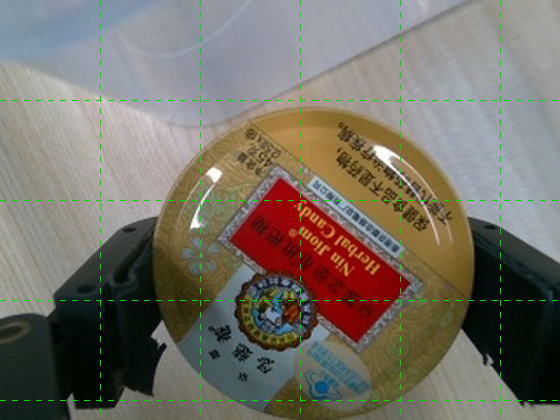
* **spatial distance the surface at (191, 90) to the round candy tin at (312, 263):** 8.0 cm.
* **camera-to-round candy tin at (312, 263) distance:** 7.3 cm.
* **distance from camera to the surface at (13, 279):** 13.3 cm.
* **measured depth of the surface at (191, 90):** 12.5 cm.
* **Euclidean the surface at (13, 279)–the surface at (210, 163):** 10.8 cm.
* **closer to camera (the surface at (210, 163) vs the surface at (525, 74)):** The surface at (210, 163).
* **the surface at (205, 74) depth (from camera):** 12.4 cm.
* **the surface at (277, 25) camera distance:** 12.2 cm.
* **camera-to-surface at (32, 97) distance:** 12.8 cm.
